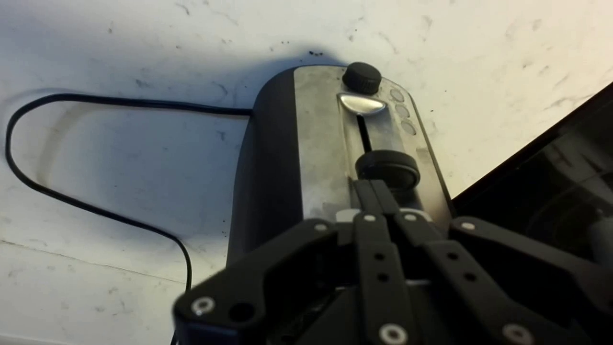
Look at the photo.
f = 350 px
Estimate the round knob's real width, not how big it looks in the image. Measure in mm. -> approx. 27 mm
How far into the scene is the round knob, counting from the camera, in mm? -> approx. 252 mm
